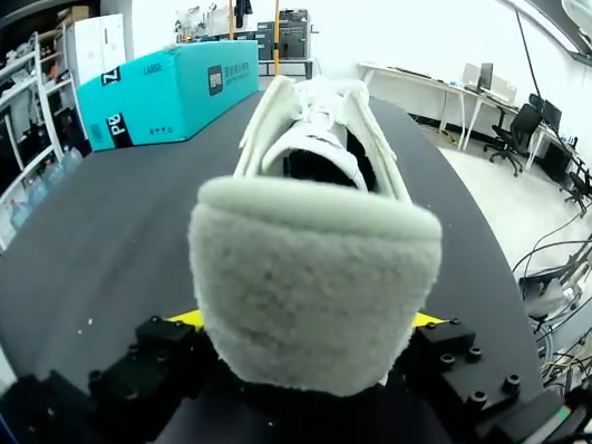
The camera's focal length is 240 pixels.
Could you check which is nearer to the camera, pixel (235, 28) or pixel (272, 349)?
pixel (272, 349)
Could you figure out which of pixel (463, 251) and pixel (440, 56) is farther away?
pixel (440, 56)
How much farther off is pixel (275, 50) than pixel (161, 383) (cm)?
189.3 centimeters
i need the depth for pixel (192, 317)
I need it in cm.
8.3 centimeters
